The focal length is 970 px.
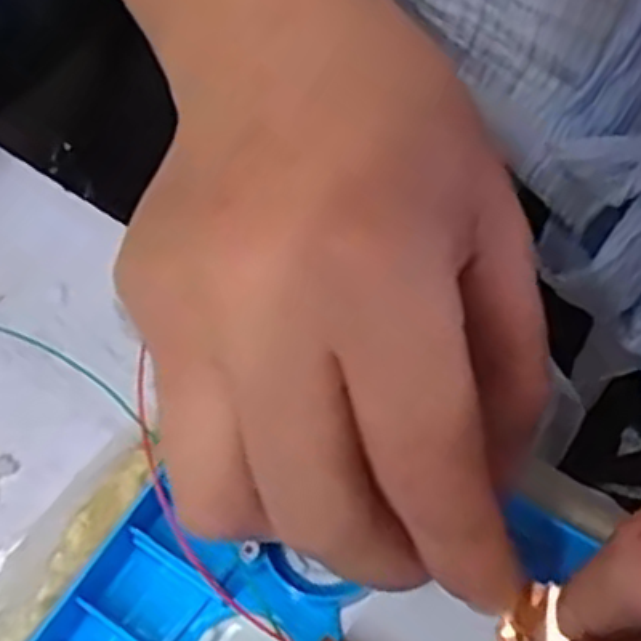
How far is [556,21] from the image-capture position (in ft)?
0.73

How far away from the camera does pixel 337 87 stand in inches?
7.50

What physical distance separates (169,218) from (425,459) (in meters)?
0.07

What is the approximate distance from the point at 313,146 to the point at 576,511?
0.380 ft

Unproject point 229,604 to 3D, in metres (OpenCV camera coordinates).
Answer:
(-0.021, 0.066, 0.231)

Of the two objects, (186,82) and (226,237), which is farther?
(186,82)

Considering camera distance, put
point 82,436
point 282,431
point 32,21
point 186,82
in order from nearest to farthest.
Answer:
point 282,431
point 186,82
point 82,436
point 32,21

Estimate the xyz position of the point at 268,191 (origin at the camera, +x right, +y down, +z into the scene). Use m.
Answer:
(-0.010, -0.024, 0.182)

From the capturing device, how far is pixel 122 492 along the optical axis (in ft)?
0.78

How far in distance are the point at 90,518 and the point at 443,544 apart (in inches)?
3.65

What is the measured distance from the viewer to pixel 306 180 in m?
0.18

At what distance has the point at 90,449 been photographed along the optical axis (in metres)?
0.29

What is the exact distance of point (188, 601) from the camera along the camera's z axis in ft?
0.77

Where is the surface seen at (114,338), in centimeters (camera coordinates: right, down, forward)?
(-6.5, 0.6, 30.5)

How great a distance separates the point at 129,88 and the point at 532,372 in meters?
0.80

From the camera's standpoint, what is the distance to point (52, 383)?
11.78 inches

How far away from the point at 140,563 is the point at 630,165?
146 mm

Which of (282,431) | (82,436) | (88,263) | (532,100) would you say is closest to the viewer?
(282,431)

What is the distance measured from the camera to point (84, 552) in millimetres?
230

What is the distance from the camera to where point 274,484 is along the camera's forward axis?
184mm

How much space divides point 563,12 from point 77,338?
0.18 meters

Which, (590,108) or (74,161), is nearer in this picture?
(590,108)

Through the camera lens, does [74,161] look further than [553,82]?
Yes
